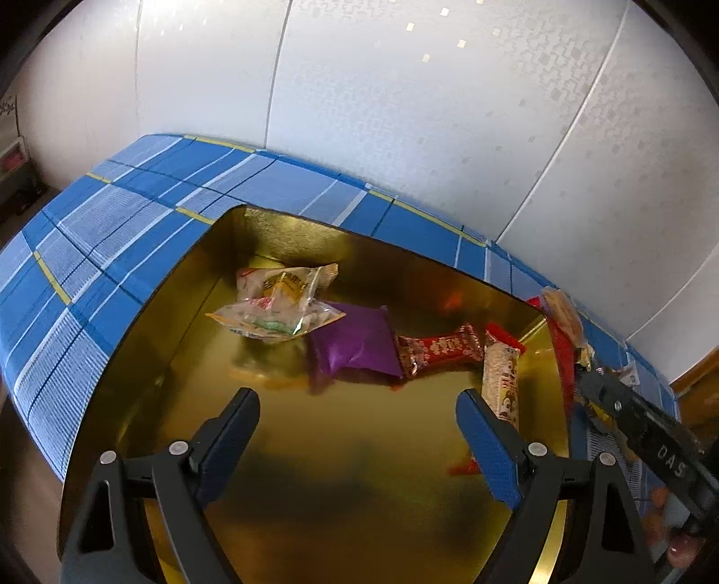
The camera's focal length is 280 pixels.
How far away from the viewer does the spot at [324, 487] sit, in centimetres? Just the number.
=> 14.2
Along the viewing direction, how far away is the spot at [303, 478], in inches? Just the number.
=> 5.6
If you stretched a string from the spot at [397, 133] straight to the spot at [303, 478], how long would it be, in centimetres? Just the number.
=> 39.0
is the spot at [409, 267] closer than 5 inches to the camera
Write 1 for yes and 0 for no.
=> 0
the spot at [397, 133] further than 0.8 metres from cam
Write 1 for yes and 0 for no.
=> 0
